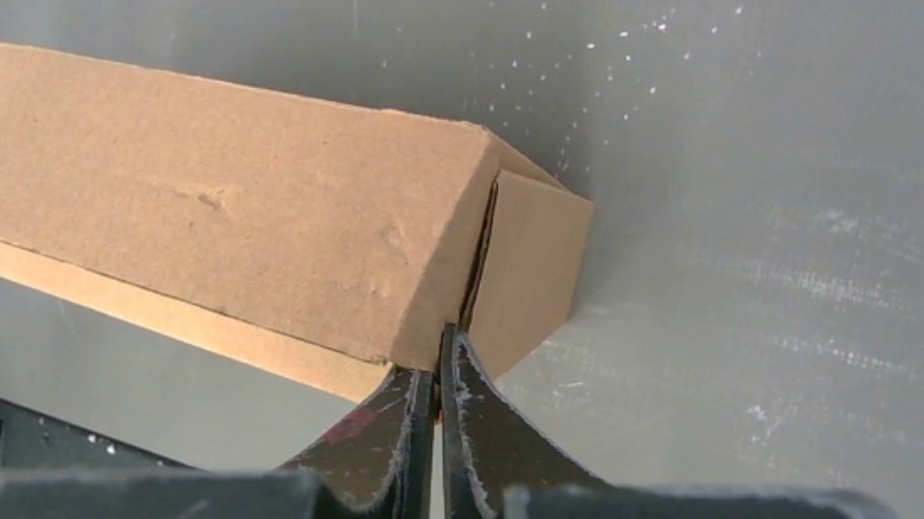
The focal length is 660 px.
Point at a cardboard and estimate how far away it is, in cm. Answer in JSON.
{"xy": [297, 236], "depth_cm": 16.0}
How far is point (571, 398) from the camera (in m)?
0.324
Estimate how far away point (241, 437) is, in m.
0.387
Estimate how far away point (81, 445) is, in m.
0.426
